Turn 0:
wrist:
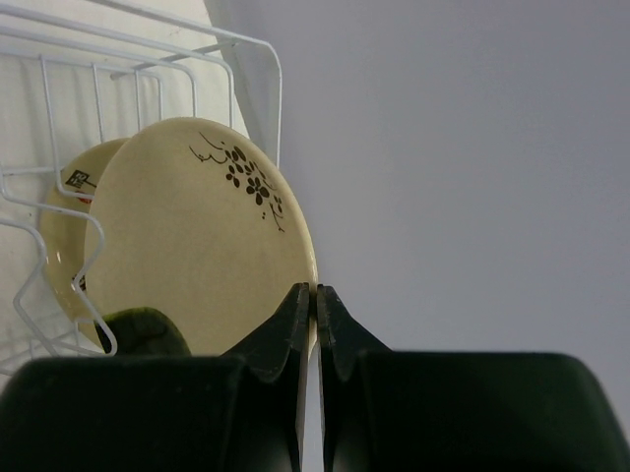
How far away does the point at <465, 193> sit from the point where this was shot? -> It's 0.388m away.
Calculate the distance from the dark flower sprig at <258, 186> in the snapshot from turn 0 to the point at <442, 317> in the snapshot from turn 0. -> Straight line: 0.461m.
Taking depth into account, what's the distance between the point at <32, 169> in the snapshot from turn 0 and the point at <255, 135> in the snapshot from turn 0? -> Looks like 0.235m.
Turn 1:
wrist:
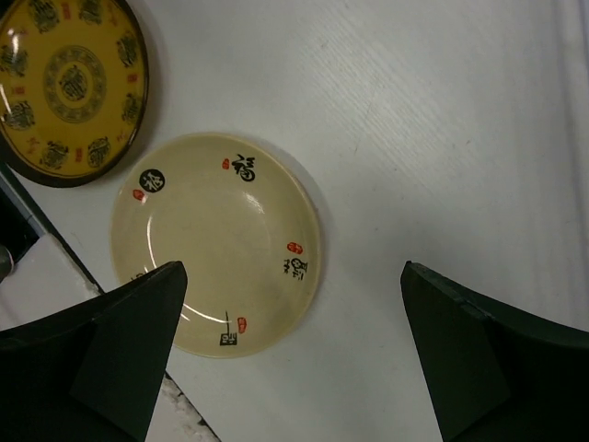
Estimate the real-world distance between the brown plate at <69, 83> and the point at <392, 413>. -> Approximately 0.326m.
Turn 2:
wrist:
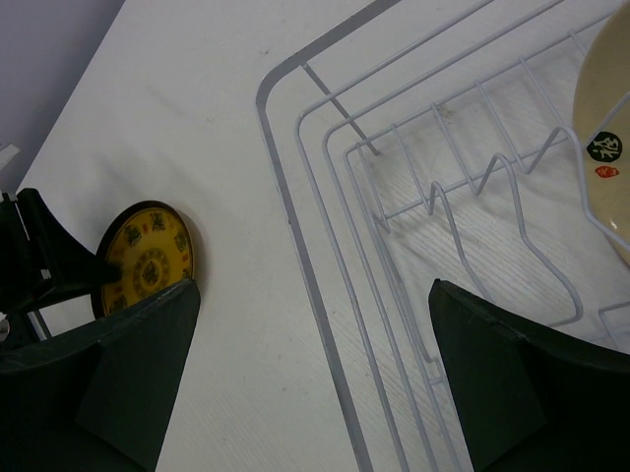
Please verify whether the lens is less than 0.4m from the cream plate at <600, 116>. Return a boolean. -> true
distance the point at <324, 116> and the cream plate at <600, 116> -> 0.197m
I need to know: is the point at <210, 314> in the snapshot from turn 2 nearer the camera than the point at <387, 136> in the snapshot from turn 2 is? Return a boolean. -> false
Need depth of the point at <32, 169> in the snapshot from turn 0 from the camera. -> About 0.233m.
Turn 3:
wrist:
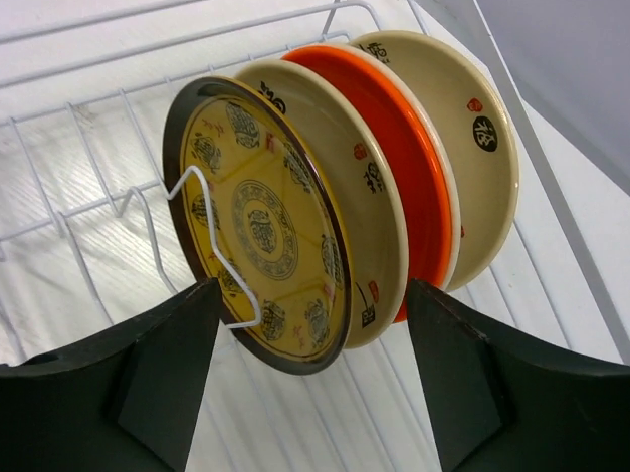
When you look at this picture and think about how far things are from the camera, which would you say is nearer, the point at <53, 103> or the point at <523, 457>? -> Should be the point at <523, 457>.
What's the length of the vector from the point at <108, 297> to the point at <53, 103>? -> They're about 0.128m apart.
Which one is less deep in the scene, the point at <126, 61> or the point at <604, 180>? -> The point at <126, 61> is nearer.
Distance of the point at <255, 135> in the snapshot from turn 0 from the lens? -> Depth: 0.430m.
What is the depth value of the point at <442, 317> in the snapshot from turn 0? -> Close to 0.551m.
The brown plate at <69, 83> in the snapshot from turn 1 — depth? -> 0.264m or so.
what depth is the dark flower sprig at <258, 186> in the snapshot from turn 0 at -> 0.165m.
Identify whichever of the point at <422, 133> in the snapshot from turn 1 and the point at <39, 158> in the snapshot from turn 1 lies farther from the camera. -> The more distant is the point at <39, 158> in the snapshot from turn 1.
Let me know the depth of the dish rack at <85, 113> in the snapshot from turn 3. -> The depth is 0.251m.
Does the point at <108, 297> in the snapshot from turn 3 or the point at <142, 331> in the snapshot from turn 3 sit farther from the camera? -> The point at <108, 297> in the snapshot from turn 3, it's more distant.
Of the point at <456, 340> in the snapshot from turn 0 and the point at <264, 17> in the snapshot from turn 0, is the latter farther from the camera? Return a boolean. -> false
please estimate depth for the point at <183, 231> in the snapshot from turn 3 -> 0.239m, roughly.
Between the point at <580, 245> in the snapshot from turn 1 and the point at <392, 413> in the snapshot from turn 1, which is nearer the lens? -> Pretty sure it's the point at <580, 245> in the snapshot from turn 1.
